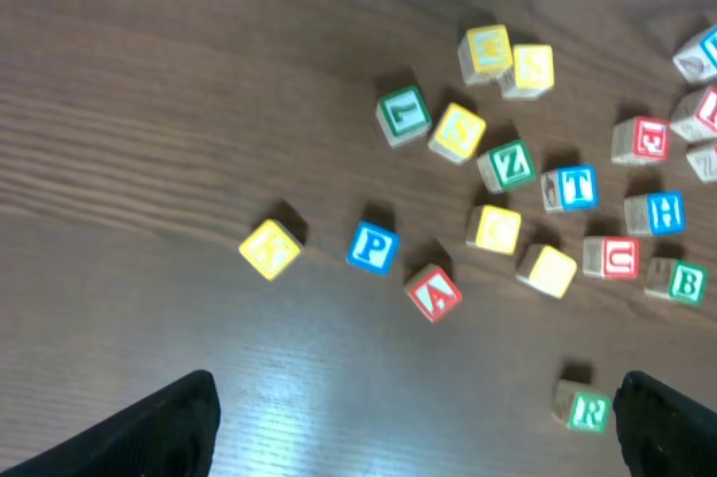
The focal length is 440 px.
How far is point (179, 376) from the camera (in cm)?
32.2
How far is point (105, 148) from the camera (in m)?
0.312
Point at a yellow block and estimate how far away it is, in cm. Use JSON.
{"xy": [498, 221], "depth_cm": 32.3}
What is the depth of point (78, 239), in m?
0.310
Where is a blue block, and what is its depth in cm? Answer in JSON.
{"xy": [373, 250], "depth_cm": 31.0}
